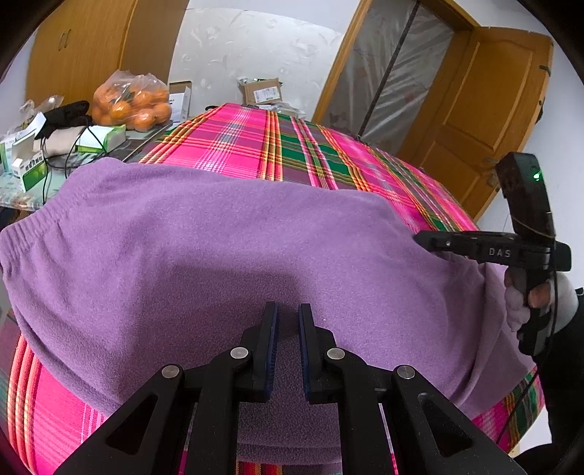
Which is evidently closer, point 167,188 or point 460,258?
point 167,188

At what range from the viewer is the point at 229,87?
103.9 centimetres

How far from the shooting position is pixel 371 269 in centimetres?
16.9

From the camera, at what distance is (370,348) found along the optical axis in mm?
123

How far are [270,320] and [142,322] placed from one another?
6.9cm

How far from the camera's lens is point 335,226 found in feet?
0.617

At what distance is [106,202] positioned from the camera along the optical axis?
4.95 inches

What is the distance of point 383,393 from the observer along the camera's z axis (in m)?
0.061

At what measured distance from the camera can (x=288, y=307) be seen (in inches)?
5.14

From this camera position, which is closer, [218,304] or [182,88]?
[218,304]

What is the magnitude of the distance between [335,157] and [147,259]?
353mm

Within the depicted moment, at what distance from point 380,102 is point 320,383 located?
187.9 centimetres

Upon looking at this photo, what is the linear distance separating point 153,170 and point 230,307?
135mm

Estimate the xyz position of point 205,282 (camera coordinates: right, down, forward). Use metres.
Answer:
(-0.049, 0.018, 0.123)

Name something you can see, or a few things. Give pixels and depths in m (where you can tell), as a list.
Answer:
- brown cardboard parcel (263, 91): 0.977 m
- purple fleece garment (204, 248): 0.136 m
- wooden door (493, 109)

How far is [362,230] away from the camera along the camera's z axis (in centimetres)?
19.6

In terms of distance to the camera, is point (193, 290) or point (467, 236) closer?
point (193, 290)

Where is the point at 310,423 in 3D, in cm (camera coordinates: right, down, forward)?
(1.0, 8.6, 8.8)
